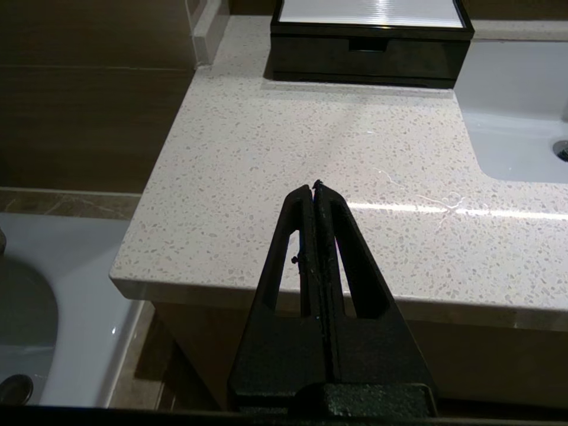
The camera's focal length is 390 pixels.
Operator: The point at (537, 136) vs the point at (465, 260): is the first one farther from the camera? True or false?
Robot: True.
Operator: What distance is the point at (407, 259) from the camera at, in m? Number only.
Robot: 0.304
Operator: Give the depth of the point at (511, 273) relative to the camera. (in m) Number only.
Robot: 0.294
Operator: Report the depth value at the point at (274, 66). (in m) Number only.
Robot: 0.453
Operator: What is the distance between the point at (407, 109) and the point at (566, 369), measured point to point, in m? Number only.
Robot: 0.314
